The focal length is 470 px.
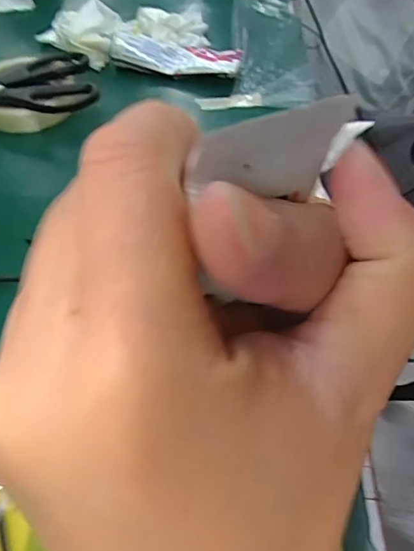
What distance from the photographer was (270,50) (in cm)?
54.6

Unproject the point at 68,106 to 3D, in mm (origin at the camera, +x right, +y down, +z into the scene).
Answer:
(-129, -147, 433)

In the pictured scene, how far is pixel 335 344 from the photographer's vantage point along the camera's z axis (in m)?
0.09

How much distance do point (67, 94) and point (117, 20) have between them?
0.482 ft

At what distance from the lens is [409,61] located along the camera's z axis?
3.012ft

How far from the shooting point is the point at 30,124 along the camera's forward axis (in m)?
0.45

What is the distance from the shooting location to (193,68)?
50.8 cm

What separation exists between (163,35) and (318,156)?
0.50 metres

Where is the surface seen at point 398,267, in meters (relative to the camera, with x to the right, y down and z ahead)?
(0.033, 0.000, 0.086)

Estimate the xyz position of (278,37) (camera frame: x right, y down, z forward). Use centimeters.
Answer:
(7.6, -26.0, 56.9)

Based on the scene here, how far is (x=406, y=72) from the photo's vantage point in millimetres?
930

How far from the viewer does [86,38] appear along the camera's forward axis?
0.52 meters

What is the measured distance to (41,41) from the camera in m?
0.56

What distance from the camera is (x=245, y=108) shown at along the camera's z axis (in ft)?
1.59
